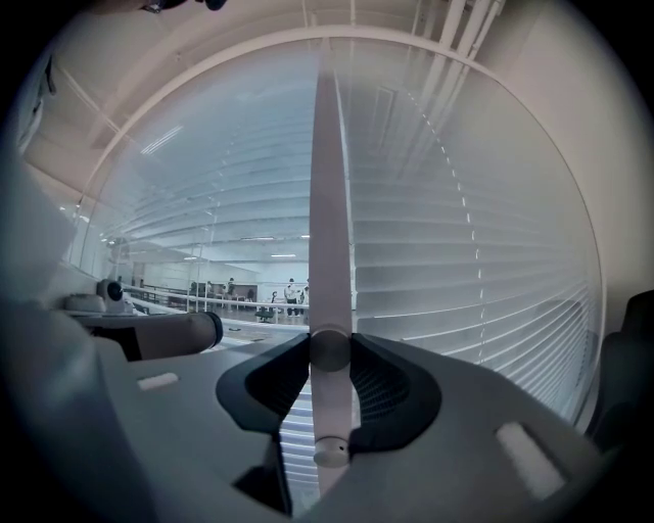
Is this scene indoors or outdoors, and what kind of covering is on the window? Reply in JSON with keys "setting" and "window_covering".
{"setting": "indoors", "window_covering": "horizontal blinds"}
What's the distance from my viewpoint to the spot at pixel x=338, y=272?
roughly 11.0 cm
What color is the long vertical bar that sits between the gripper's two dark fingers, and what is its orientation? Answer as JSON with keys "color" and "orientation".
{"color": "white", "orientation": "vertical"}
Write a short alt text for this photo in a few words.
Fisheye view of a robot gripper at window blinds
